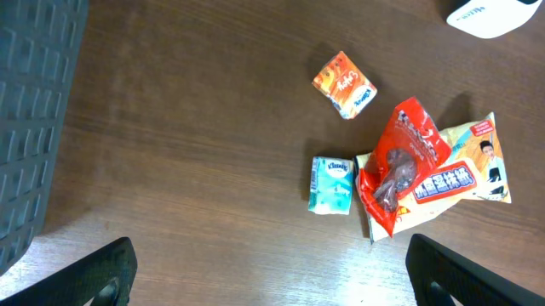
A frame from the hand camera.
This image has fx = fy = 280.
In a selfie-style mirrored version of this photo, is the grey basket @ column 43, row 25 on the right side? yes
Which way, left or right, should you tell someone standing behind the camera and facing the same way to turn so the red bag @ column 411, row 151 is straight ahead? right
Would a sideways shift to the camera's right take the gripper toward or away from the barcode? toward
